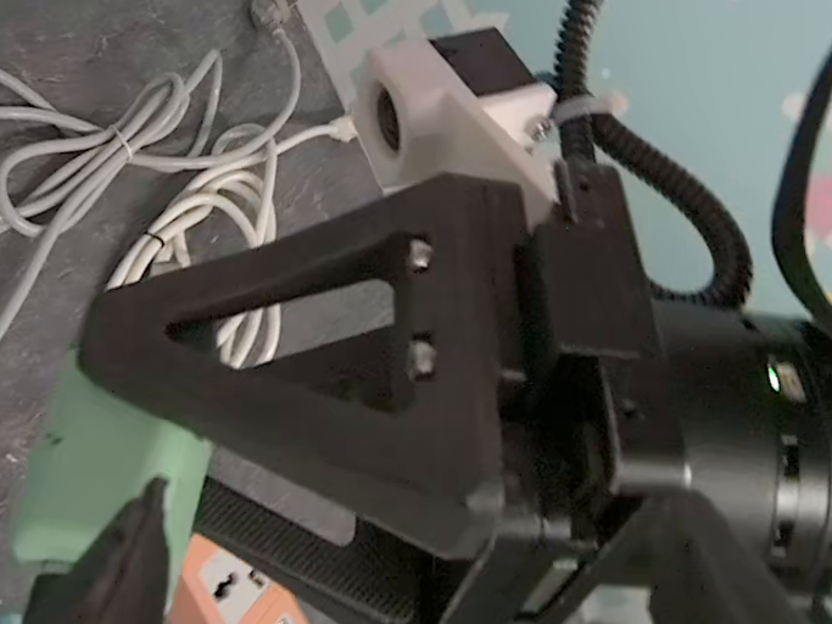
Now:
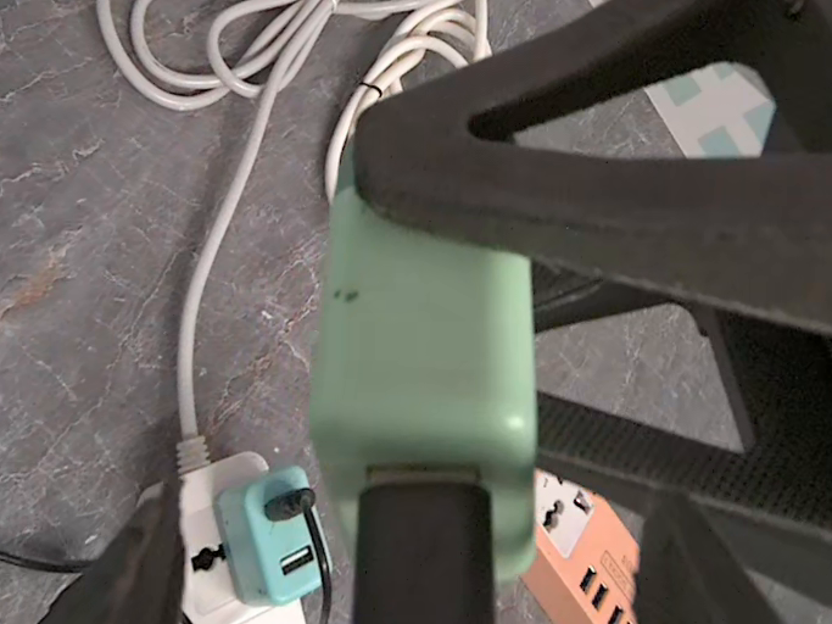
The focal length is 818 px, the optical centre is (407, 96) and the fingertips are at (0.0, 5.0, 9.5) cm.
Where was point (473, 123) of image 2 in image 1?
[171, 325]
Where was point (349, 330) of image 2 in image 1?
[49, 473]
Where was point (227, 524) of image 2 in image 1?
out of view
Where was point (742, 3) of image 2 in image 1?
[386, 258]
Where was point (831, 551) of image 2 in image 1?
[375, 623]
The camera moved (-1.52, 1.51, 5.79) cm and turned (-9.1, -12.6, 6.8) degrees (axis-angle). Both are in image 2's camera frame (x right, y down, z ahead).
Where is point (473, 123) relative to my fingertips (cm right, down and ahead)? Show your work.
In image 1: (171, 325)
Lens distortion: small
Corrected for the turn = (171, 325) rotated by (9.1, 12.6, -6.8) degrees = (381, 198)
Disparity in x = 381 − 473 = -92 px
Pixels from centre = 381 − 407 = -26 px
Depth = (focal length × move right − pixels from centre × move ahead) ÷ disparity = (818 × (-1.52) − (-26) × 5.79) ÷ (-92) = (-1243.36 − (-150.54)) ÷ (-92) = -1092.82 ÷ (-92) = 11.9 cm
Right of the camera = (x − centre x) × depth ÷ focal length = (473 − 407) × 11.9 ÷ 818 = 1.0 cm
Down from the camera = (y − centre y) × depth ÷ focal length = (123 − 96) × 11.9 ÷ 818 = 0.4 cm
From the fingertips = (right, down, depth) − fingertips = (1.0, 0.4, 11.9) − (0.0, 5.0, 9.5) = (1.0, -4.6, 2.4) cm
Would the fingertips close on that exact spot? no
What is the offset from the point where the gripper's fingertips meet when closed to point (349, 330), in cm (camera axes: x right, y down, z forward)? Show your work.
In image 1: (49, 473)
Lens distortion: small, but non-square pixels can throw off triangulation
Depth by eye ≈ 9.6 cm
Right of the camera ≈ -0.7 cm
Down from the camera ≈ 2.6 cm
From the fingertips = (right, down, depth) − fingertips = (-0.7, 2.6, 9.6) − (0.0, 5.0, 9.5) = (-0.7, -2.4, 0.1) cm
Would the fingertips close on that exact spot? no
